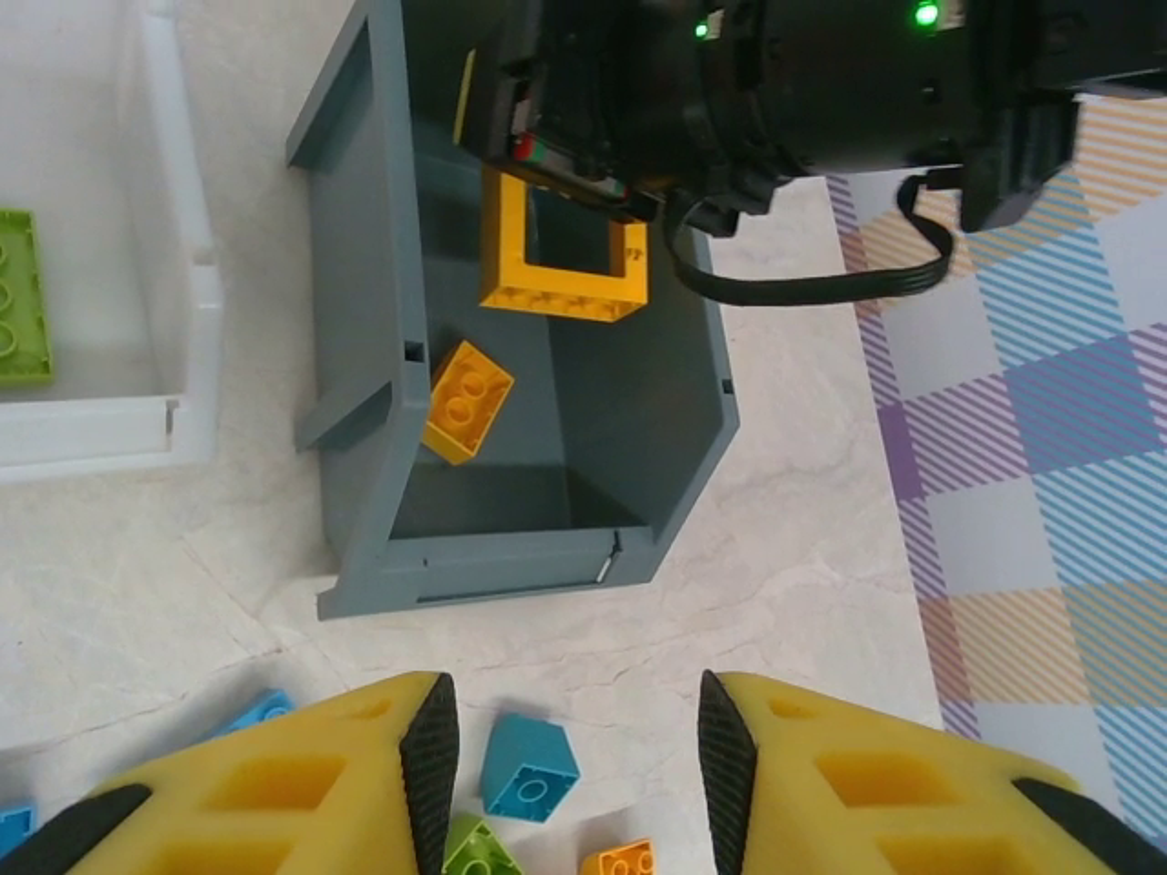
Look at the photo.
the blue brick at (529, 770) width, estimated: 1.7 inches
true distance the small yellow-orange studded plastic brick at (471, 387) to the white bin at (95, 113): 7.4 inches
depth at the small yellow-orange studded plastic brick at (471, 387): 13.4 inches
